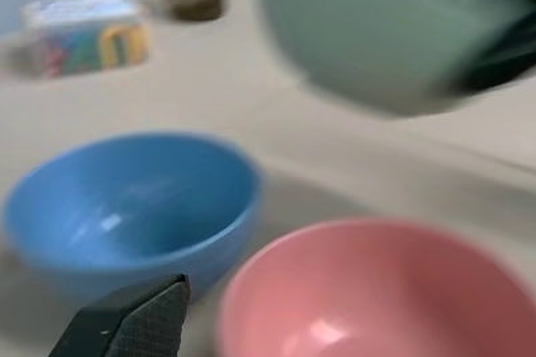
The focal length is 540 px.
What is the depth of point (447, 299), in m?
0.263
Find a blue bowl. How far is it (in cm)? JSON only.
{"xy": [124, 211], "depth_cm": 34.0}
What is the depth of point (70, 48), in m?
0.562
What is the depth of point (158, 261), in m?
0.245
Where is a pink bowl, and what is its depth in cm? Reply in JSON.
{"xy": [385, 350], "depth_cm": 25.9}
